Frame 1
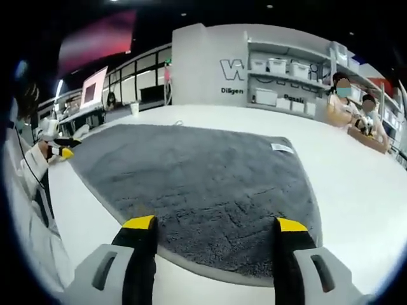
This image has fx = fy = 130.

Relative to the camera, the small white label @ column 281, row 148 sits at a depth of 10.2in.
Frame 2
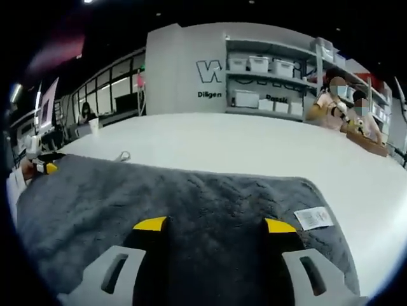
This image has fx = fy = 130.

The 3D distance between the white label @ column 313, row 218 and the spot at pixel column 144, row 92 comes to 115.2in.
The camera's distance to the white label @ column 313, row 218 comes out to 4.2in.
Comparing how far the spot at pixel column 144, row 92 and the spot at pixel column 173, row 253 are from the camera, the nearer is the spot at pixel column 173, row 253.
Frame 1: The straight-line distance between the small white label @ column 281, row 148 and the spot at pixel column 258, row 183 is 5.7in.
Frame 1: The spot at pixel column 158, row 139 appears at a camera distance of 12.2in.
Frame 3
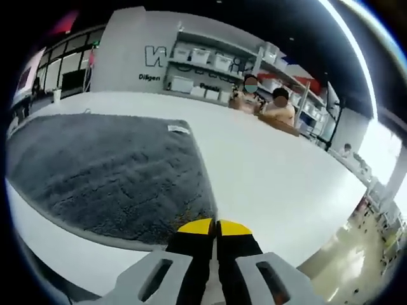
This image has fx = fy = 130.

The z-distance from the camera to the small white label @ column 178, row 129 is 12.2in.
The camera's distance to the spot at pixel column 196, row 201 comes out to 5.5in.
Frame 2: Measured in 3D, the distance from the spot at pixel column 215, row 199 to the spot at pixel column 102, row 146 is 16.2in.
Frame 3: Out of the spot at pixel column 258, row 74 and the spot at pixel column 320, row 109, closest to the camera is the spot at pixel column 258, row 74.
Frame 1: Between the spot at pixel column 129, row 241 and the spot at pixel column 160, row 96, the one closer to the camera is the spot at pixel column 129, row 241.
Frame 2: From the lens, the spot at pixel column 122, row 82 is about 115.9in away.
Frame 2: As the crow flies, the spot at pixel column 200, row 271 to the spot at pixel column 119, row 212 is 4.4in.
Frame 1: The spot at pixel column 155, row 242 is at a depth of 3.4in.
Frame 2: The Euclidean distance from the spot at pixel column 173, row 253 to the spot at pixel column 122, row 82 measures 179.8in.
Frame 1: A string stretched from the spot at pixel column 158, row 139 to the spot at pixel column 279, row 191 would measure 11.1in.
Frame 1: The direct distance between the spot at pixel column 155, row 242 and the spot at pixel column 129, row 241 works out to 1.0in.
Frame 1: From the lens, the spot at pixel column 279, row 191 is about 5.7in away.
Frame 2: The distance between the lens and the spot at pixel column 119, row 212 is 4.8in.
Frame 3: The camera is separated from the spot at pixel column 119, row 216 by 3.6in.
